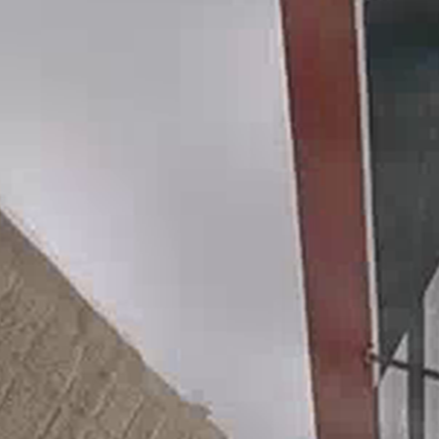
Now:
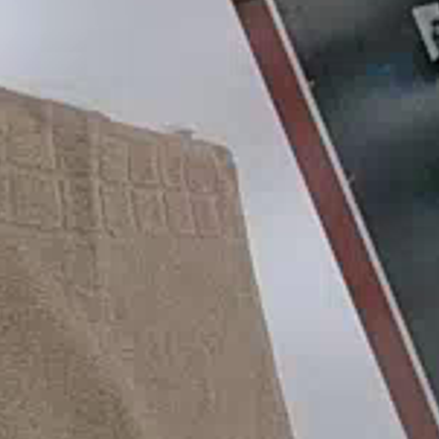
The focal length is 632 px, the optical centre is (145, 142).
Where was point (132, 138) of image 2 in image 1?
out of view
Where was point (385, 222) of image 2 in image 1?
[387, 55]
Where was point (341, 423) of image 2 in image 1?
[212, 205]
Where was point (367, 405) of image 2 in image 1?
[259, 197]
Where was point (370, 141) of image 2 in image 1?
out of view
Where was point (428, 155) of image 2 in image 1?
out of view
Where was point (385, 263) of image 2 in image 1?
[372, 94]
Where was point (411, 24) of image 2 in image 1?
out of view
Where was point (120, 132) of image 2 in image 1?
out of view
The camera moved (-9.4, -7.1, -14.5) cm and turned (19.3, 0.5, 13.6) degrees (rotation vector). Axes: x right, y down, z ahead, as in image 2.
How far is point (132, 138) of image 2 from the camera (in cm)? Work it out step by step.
In image 1: out of view, so can't triangulate
Depth ≈ 38.6 cm
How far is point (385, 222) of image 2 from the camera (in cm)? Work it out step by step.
In image 1: (387, 55)
Lens distortion: small
With the camera's turn undone = (387, 55) rotated by (-19.3, -0.5, -13.6) degrees = (378, 214)
Shift in y = 214 - 222 = -8 px, too small to triangulate
Depth ≈ 337.2 cm
